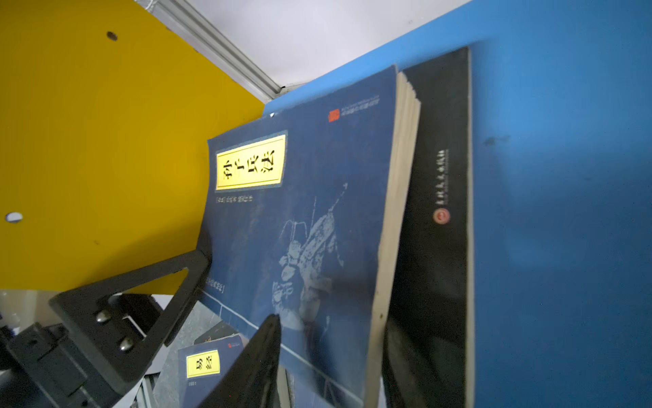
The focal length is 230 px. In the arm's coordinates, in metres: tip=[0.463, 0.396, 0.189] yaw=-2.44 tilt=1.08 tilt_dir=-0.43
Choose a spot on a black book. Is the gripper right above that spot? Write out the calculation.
Black book: pixel (433, 211)
Where the gripper would land: (326, 327)
Error right in the image ≈ 0.045 m
Error up in the image ≈ 0.041 m
Image right, in the arm's axes = (cos(yaw), sin(yaw)) = (cos(-2.44), sin(-2.44)) = (-0.764, -0.645)
Image up, in the arm's axes = (-sin(yaw), cos(yaw)) = (0.645, -0.764)
Move = error right × image right + error up × image up = 0.045 × (-0.764, -0.645) + 0.041 × (0.645, -0.764) = (-0.008, -0.060) m
New position = tip + move = (0.463, 0.396) + (-0.008, -0.060) = (0.455, 0.336) m
Length of the move = √((-0.008)² + (-0.060)²) = 0.061 m
Lined up (within 0.02 m)? 0.061 ≥ 0.02, so no
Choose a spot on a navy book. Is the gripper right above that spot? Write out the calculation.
Navy book: pixel (306, 198)
Where the gripper would land: (326, 327)
Error right in the image ≈ -0.006 m
Error up in the image ≈ 0.053 m
Image right, in the arm's axes = (cos(yaw), sin(yaw)) = (cos(-2.44), sin(-2.44)) = (-0.764, -0.645)
Image up, in the arm's axes = (-sin(yaw), cos(yaw)) = (0.645, -0.764)
Move = error right × image right + error up × image up = -0.006 × (-0.764, -0.645) + 0.053 × (0.645, -0.764) = (0.039, -0.037) m
New position = tip + move = (0.463, 0.396) + (0.039, -0.037) = (0.502, 0.359) m
Length of the move = √(0.039² + (-0.037)²) = 0.054 m
Lined up (within 0.02 m)? 0.054 ≥ 0.02, so no
